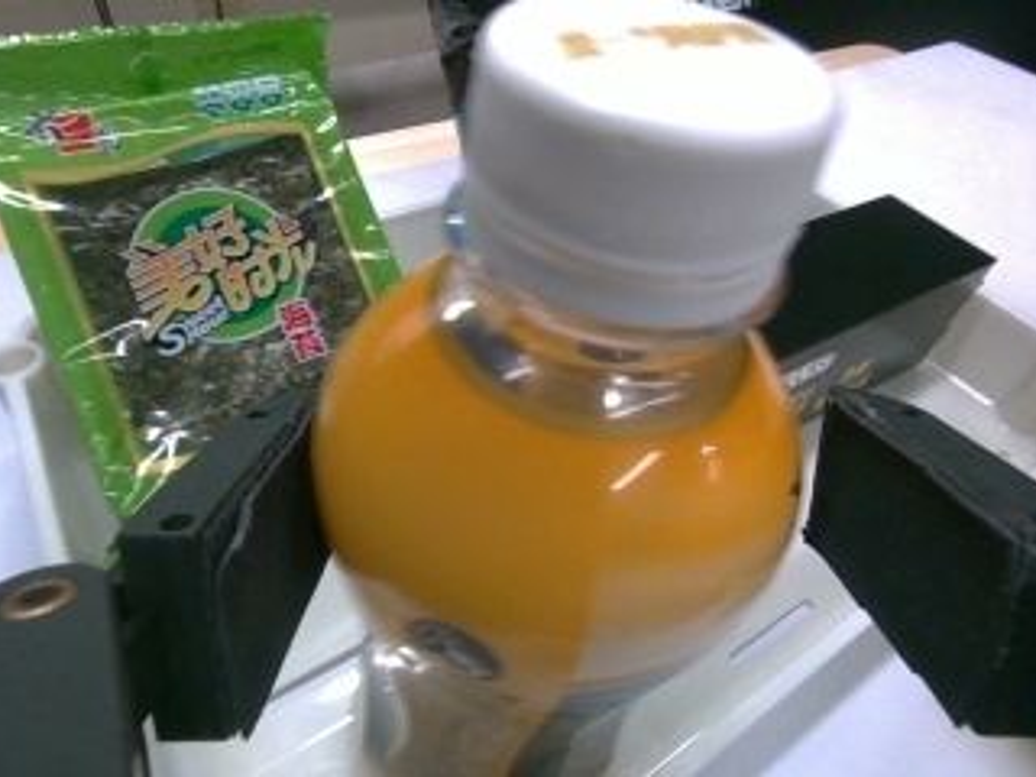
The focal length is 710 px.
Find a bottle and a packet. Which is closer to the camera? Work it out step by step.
Bottle: at (558, 445), depth ≈ 6.2 cm
Packet: at (150, 137), depth ≈ 21.6 cm
Compare the depths: 6.2 < 21.6
Closer to the camera: bottle
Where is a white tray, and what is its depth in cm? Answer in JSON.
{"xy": [992, 380], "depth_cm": 27.6}
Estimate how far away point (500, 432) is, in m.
0.063
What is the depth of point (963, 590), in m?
0.068
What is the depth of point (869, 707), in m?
0.192
